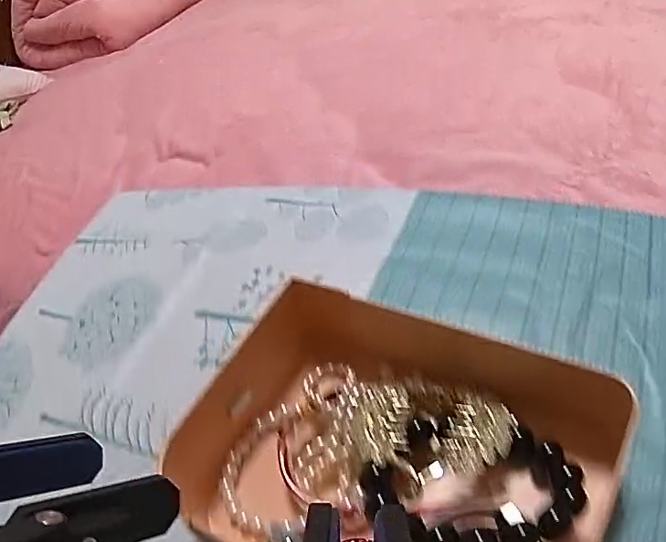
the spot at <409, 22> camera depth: 114.8 centimetres
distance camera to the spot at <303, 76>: 105.4 centimetres
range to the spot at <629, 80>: 85.0 centimetres
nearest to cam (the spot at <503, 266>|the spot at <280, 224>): the spot at <503, 266>
